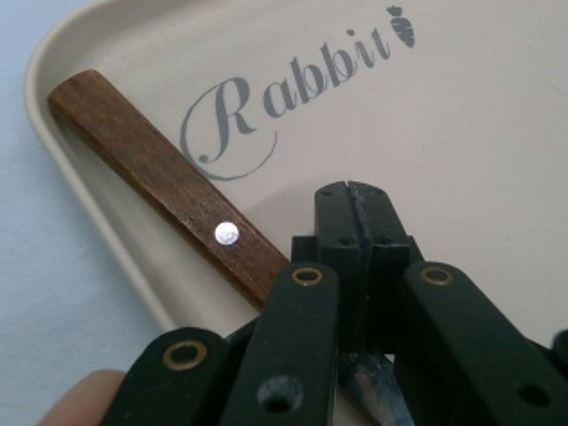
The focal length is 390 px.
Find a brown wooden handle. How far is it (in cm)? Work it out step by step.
Location: (150, 175)
Endpoints: (152, 203), (189, 164)
Size in pixels = sqrt((189 - 152)^2 + (203 - 164)^2) = 54 px
Physical size: about 1.5 cm
Distance = focal length * physical size / size in pixels = 390 * 1.5 / 54 = 10.8 cm
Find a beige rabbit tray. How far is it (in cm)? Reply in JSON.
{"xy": [509, 130], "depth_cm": 14.0}
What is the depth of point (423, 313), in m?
0.065
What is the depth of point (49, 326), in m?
0.096
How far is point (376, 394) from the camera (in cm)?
8.4
